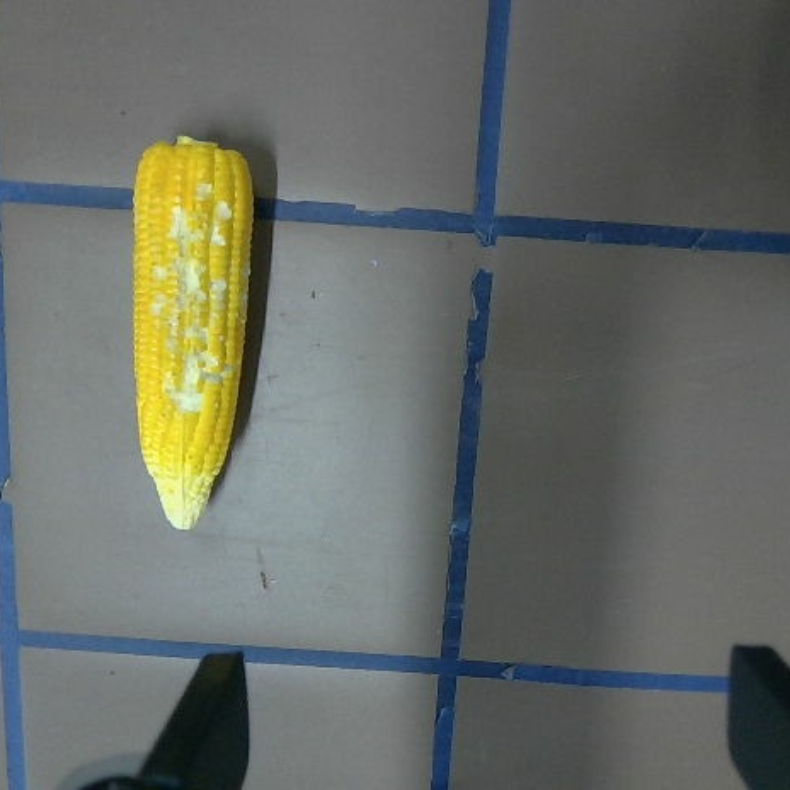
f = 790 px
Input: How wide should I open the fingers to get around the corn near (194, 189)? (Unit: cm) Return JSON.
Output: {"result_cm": 4.7}
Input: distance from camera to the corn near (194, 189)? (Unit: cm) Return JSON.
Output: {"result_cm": 32.9}
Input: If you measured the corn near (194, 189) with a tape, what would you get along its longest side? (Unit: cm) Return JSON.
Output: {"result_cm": 18.0}
